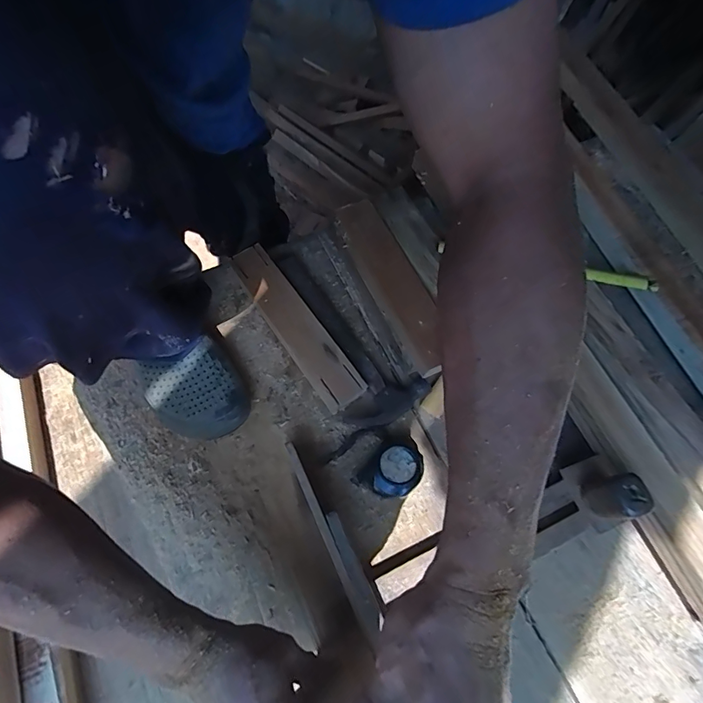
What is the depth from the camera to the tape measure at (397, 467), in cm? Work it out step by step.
Edges: (396, 443), (396, 497)
True size parallel to the image plane ≈ 6.2 cm
Size in the image = 497 - 443 = 54 px
Focal length ≈ 420 px
Depth = focal length · true size / size in the image = 420 · 6.2 / 54 = 48.2 cm
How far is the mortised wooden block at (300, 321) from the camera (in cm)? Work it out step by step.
Edges: (244, 252), (351, 403)
True size parallel to the image plane ≈ 24.4 cm
Size in the image = √((351 - 244)² + (403 - 252)²) = 185 px
Depth = focal length · true size / size in the image = 420 · 24.4 / 185 = 55.4 cm
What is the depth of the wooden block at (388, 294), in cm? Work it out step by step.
Edges: (343, 206), (439, 371)
True size parallel to the image plane ≈ 24.7 cm
Size in the image = √((439 - 343)² + (371 - 206)²) = 191 px
Depth = focal length · true size / size in the image = 420 · 24.7 / 191 = 54.3 cm
